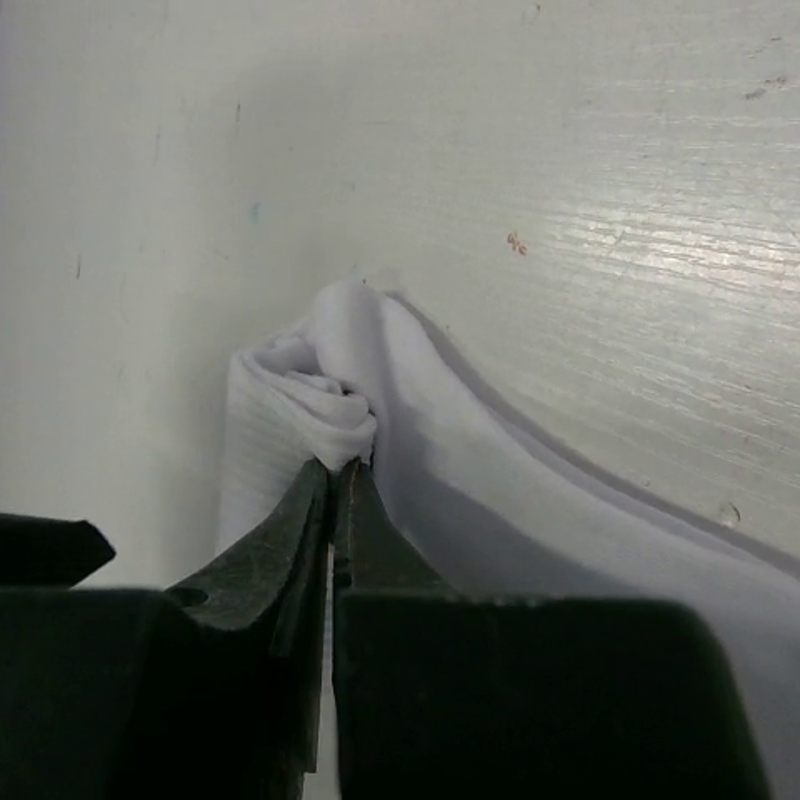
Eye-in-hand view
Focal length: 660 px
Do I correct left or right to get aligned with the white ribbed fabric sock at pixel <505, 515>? right
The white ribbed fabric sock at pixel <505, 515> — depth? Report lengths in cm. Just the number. 13.3
